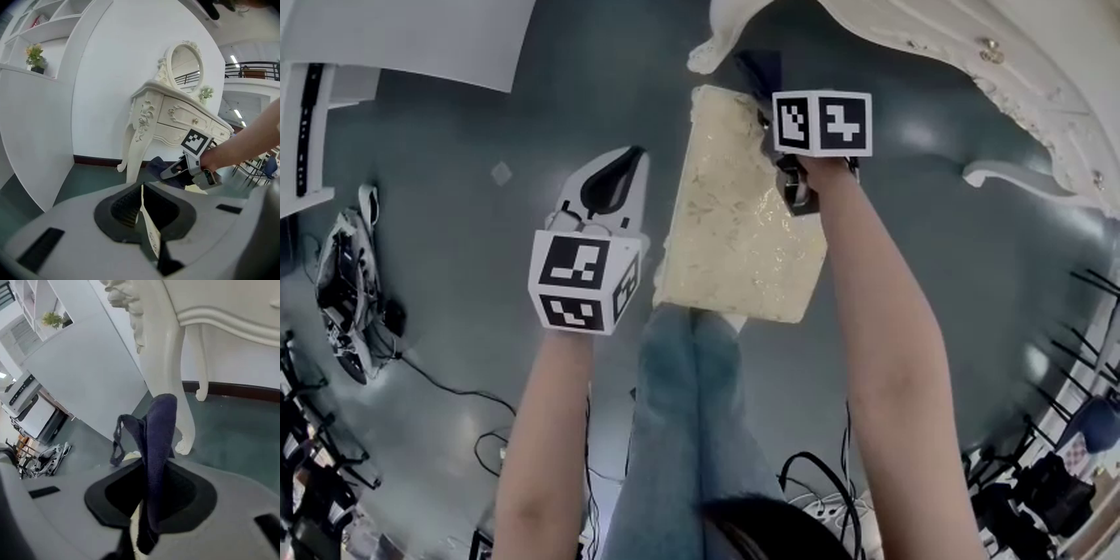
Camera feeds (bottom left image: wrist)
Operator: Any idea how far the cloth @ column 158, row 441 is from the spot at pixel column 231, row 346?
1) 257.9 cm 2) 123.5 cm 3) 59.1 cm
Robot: 3
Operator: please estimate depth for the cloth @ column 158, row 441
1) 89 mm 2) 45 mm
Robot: 1
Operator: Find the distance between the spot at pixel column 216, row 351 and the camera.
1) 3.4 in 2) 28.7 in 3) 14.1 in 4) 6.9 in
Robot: 3
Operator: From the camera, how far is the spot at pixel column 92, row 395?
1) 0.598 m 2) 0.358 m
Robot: 1
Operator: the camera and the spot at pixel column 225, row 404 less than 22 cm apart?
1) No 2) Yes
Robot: 1
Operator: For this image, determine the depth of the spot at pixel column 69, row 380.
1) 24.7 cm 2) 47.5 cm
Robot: 2
